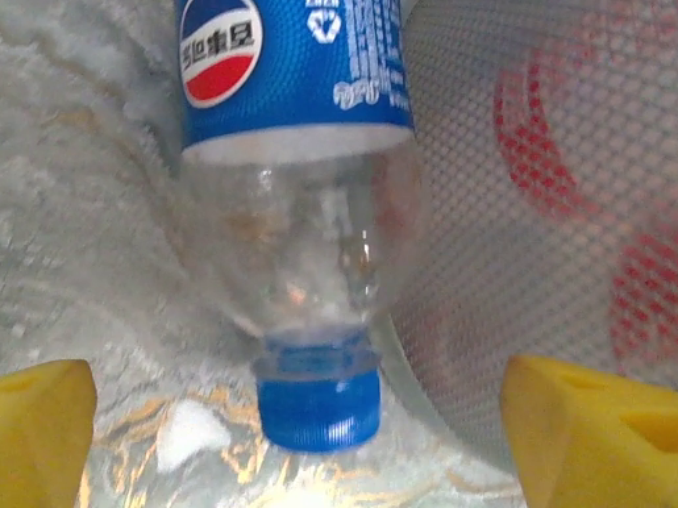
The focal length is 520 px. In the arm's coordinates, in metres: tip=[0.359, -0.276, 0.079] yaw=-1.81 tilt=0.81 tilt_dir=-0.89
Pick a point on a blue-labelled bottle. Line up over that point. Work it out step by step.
Blue-labelled bottle: at (295, 40)
Where the gripper would land: (180, 349)
Gap right in the image ~ -0.001 m
Gap up in the image ~ 0.067 m
Image right, in the arm's axes = (cos(yaw), sin(yaw)) = (cos(-1.81), sin(-1.81)) = (-0.237, -0.972)
Image up, in the arm's axes = (-sin(yaw), cos(yaw)) = (0.972, -0.237)
Move = gap right * image right + gap up * image up = -0.001 * (-0.237, -0.972) + 0.067 * (0.972, -0.237) = (0.065, -0.015) m
New position = tip + move = (0.359, -0.276) + (0.065, -0.015) = (0.424, -0.291) m
Length of the move = sqrt(0.065**2 + (-0.015)**2) = 0.067 m
Lined up before the move (within 0.02 m)? 0.067 >= 0.02, so no
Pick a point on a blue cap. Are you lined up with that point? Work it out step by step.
Blue cap: at (317, 396)
Where the gripper would land: (180, 349)
Gap right in the image ~ 0.015 m
Gap up in the image ~ -0.006 m
Image right, in the arm's axes = (cos(yaw), sin(yaw)) = (cos(-1.81), sin(-1.81)) = (-0.237, -0.972)
Image up, in the arm's axes = (-sin(yaw), cos(yaw)) = (0.972, -0.237)
Move = gap right * image right + gap up * image up = 0.015 * (-0.237, -0.972) + (-0.006) * (0.972, -0.237) = (-0.009, -0.013) m
New position = tip + move = (0.359, -0.276) + (-0.009, -0.013) = (0.350, -0.289) m
Length of the move = sqrt((-0.009)**2 + (-0.013)**2) = 0.016 m
Lined up (within 0.02 m)? 0.016 < 0.02, so yes
